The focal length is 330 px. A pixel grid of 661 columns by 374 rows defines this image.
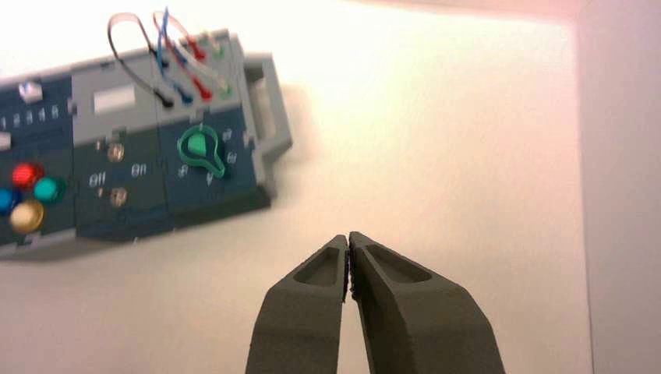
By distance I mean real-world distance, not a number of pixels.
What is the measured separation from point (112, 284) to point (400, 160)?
404 millimetres

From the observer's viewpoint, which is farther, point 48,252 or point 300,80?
point 300,80

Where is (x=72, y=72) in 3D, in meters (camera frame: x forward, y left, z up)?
(0.402, 0.314, 0.143)

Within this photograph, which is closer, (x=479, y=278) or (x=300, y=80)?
(x=479, y=278)

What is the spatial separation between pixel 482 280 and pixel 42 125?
1.809ft

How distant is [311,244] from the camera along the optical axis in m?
0.42

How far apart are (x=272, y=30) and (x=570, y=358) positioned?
0.58m

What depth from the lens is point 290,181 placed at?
44.5 centimetres

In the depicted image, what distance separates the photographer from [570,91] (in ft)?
1.52

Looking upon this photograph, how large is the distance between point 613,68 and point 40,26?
833mm

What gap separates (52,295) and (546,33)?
30.43 inches

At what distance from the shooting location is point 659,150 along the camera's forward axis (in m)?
0.36

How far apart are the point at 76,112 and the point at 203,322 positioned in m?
0.29

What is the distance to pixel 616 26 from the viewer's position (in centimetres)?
40.8

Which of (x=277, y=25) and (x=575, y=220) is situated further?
(x=277, y=25)

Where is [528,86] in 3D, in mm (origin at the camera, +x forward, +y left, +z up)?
(468, -284, 145)

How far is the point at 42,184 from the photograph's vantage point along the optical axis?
352 millimetres

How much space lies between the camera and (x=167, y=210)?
349 millimetres

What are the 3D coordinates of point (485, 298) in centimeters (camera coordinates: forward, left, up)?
(39.3, -18.7, -13.2)

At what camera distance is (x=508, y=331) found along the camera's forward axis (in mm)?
381

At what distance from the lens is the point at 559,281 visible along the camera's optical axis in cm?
39.4
